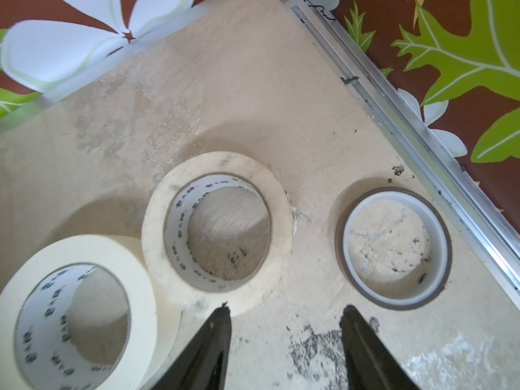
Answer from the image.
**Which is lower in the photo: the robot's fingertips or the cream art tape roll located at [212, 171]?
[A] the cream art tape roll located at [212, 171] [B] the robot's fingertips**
B

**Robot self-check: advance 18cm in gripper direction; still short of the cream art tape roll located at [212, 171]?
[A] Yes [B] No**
B

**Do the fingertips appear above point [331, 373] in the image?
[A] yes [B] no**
A

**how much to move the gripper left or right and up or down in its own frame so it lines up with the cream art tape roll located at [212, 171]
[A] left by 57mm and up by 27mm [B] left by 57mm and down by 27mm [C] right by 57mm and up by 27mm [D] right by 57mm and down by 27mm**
A

